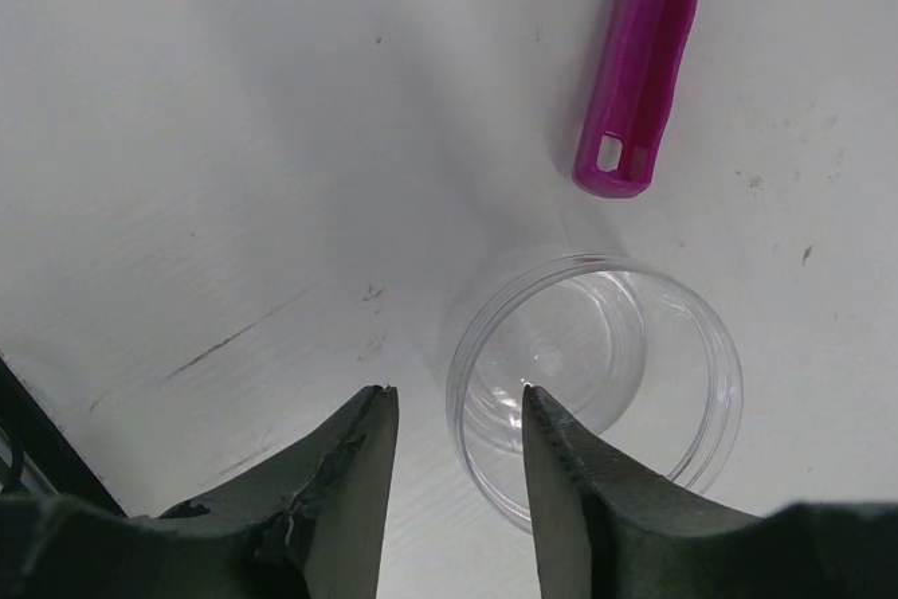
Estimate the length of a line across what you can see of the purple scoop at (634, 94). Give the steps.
Real span ≈ 2.3 cm
Opposite edges: (595, 84), (672, 104)
Span in pixels = √((672 − 595)² + (104 − 84)²) = 80 px
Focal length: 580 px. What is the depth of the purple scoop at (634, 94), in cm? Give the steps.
Distance from the camera = focal length × real span ÷ span in pixels = 580 × 2.3 ÷ 80 = 16.7 cm
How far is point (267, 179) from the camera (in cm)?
19.4
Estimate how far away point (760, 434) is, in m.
0.230
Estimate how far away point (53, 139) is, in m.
0.185
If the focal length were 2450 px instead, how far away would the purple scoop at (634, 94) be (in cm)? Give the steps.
Distance from the camera = focal length × real span ÷ span in pixels = 2450 × 2.3 ÷ 80 = 70.4 cm
